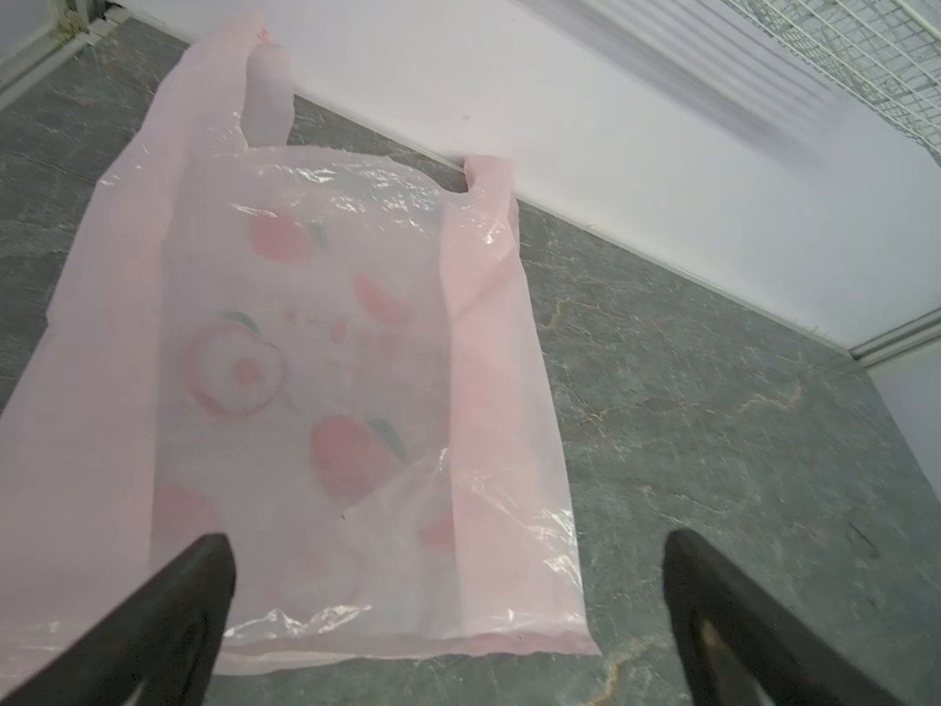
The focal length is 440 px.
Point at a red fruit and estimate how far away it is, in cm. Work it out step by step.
Position in the image: (350, 458)
Endpoints: (321, 420), (371, 491)
Span in pixels = √((371 − 321)² + (491 − 420)²) = 87 px
Physical span ≈ 5.6 cm
Depth = focal length × physical span ÷ span in pixels = 440 × 5.6 ÷ 87 = 28.3 cm
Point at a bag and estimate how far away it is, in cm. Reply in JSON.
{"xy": [285, 377], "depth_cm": 30.7}
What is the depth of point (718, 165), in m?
0.531
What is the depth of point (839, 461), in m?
0.541
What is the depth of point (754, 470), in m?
0.465
